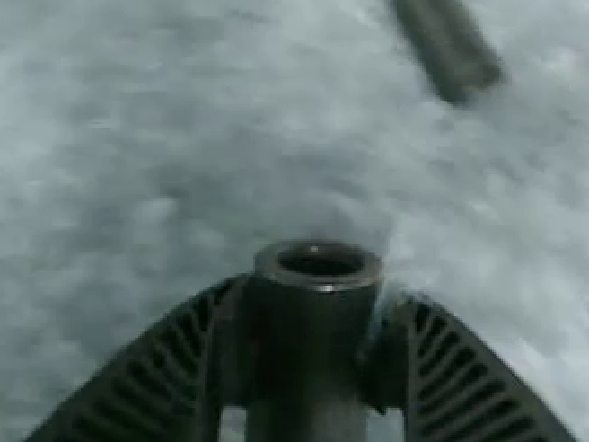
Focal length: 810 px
Operator: Which of the surface at <568, 317> and the surface at <422, 311> is the camera farther from?
Options: the surface at <422, 311> | the surface at <568, 317>
Robot: the surface at <568, 317>
Operator: Looking at this photo, is the surface at <579, 399> or the black sleeve near <307, 415> farther from where the picture was taken?
Options: the surface at <579, 399> | the black sleeve near <307, 415>
Robot: the surface at <579, 399>
Operator: If you stretched a string from the black sleeve near <307, 415> straight to the surface at <487, 405>, how long would it be?
Options: 18 mm | 29 mm | 11 mm | 7 mm
Robot: 29 mm
